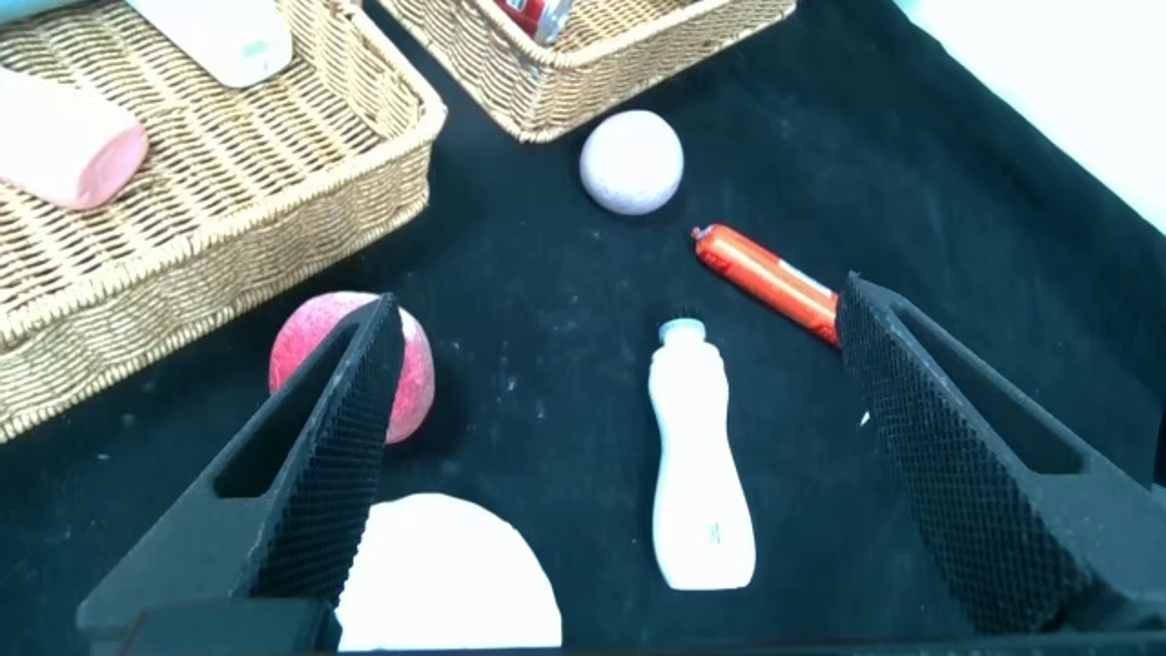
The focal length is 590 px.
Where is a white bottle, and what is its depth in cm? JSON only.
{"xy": [702, 525], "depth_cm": 26.8}
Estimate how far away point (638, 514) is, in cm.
29.5
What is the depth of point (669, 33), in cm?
40.9
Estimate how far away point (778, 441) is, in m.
0.342
